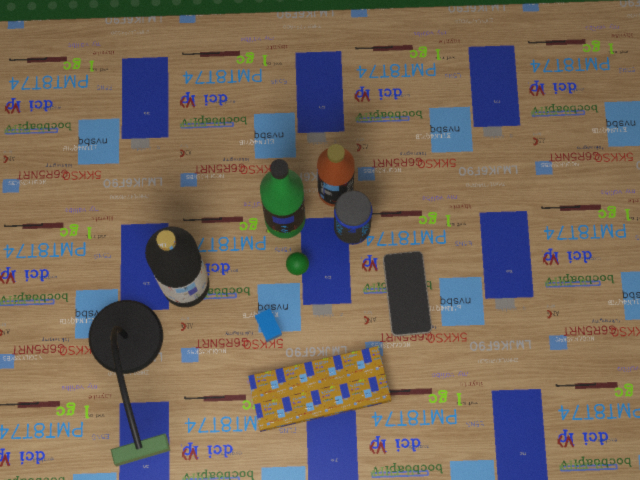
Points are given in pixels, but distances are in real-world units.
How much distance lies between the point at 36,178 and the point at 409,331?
2.490 feet

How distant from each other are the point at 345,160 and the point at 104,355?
561 mm

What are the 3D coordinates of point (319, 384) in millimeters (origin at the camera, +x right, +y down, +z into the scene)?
(-1, 258, 2390)

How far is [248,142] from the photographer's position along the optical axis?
8.340ft

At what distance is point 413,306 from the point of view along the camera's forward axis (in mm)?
2446

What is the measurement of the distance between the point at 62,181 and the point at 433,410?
0.815 m

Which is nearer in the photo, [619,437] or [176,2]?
[619,437]

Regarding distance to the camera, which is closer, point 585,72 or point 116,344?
point 116,344

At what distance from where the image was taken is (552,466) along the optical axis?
7.790ft

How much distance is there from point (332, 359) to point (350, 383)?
54 mm

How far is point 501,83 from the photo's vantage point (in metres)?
2.571

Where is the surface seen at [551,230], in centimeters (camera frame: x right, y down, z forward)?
(43.1, -1.8, 249.1)

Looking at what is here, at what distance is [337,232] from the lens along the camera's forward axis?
2452mm

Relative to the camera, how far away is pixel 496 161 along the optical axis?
2.528 m

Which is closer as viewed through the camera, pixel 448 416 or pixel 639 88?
pixel 448 416

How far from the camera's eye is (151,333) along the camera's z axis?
7.959 feet

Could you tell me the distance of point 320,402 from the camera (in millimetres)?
2381

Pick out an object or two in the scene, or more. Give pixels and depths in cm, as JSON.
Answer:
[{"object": "jar", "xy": [352, 217], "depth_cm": 236.2}]
